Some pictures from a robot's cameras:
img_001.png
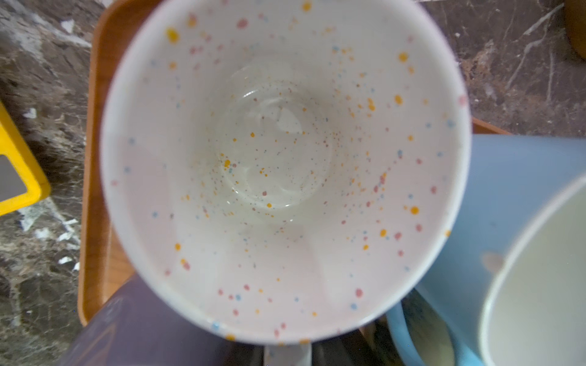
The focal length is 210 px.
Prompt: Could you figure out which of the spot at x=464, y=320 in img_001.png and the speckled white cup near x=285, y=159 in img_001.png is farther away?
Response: the speckled white cup near x=285, y=159 in img_001.png

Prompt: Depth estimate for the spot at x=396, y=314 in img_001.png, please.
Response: approximately 0.124 metres

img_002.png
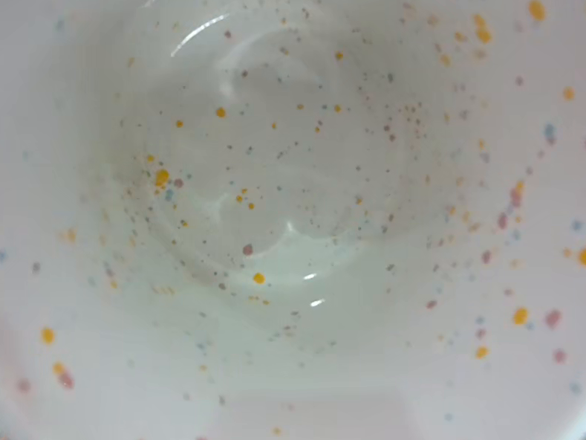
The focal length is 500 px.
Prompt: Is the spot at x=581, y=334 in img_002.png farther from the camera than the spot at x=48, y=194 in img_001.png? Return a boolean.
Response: false

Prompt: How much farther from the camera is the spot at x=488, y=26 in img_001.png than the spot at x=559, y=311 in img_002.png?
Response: 0.072 metres

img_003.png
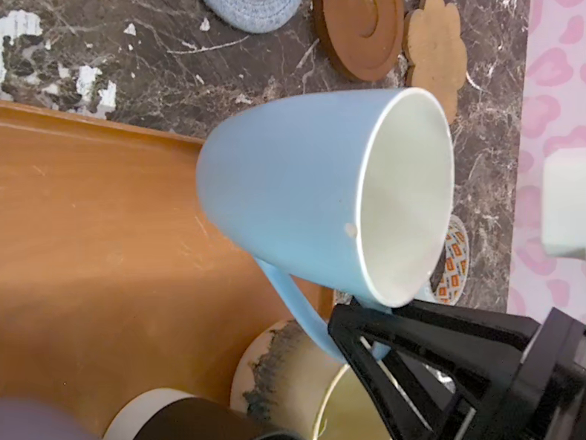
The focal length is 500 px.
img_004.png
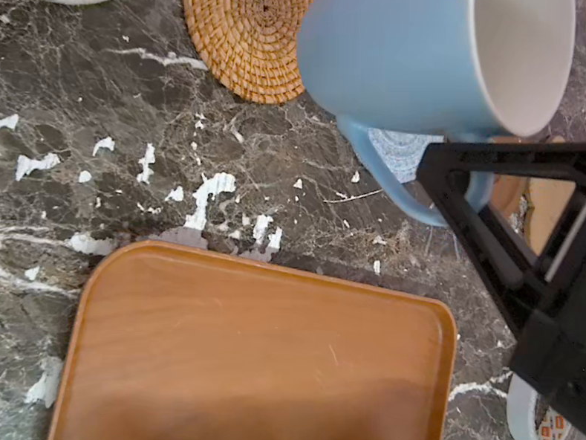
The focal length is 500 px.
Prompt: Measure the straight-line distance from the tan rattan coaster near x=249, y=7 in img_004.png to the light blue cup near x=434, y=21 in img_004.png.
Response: approximately 0.165 metres

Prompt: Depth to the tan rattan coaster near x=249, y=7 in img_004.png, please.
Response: approximately 0.306 metres

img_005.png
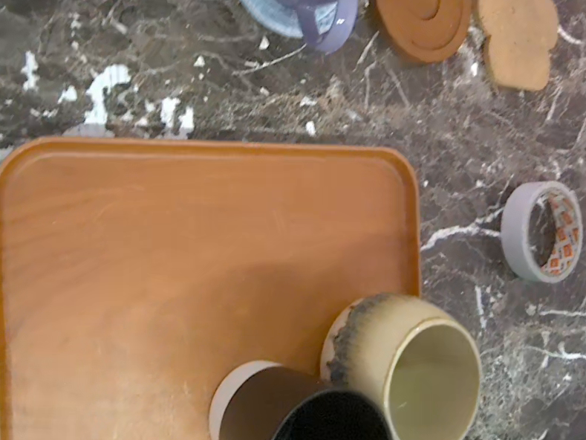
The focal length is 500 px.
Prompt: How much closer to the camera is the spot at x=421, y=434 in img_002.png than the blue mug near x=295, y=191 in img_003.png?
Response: 0.116 metres

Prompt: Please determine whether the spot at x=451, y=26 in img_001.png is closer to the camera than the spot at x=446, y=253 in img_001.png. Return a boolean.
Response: false

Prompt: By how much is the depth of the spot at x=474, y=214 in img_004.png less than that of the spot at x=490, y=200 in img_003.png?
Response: 0.436 metres

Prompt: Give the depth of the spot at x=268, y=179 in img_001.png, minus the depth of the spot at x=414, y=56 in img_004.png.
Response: -0.046 metres

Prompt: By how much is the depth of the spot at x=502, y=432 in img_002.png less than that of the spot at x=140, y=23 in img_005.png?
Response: 0.254 metres

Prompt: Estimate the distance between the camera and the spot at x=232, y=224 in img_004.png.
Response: approximately 0.312 metres

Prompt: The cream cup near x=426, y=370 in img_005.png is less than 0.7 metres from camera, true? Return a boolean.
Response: true

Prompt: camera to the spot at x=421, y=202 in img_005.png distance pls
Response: approximately 0.436 metres

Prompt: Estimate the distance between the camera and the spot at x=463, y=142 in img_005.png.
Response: approximately 0.459 metres

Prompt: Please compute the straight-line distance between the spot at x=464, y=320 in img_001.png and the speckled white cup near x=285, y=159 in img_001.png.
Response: approximately 0.105 metres

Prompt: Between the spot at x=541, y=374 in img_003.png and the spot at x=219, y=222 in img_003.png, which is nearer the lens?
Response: the spot at x=541, y=374 in img_003.png

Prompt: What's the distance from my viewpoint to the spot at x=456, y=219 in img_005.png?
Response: approximately 0.455 metres

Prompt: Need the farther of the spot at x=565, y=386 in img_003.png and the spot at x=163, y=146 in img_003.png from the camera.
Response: the spot at x=163, y=146 in img_003.png

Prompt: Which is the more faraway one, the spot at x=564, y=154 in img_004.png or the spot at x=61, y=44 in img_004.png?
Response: the spot at x=61, y=44 in img_004.png

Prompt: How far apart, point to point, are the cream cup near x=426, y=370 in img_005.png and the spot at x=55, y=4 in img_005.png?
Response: approximately 0.334 metres

